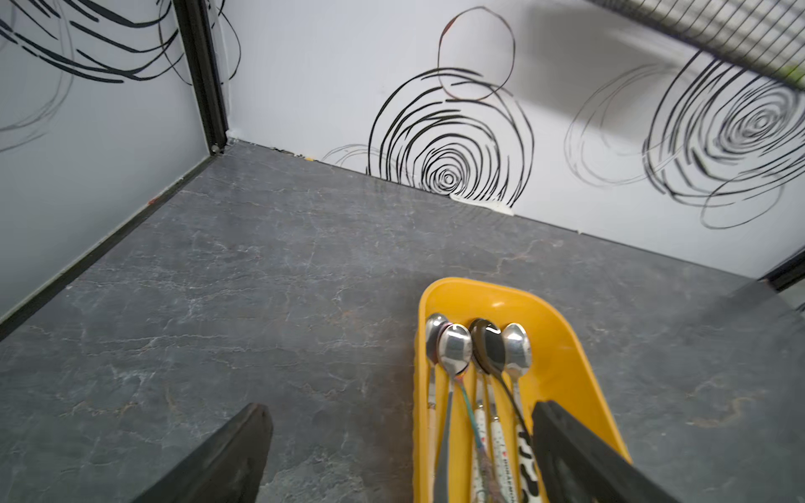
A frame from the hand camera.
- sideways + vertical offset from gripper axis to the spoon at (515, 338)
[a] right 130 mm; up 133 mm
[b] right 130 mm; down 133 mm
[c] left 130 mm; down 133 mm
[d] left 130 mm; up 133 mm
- b
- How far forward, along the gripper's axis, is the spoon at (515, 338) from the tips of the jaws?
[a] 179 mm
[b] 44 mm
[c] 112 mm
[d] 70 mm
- a
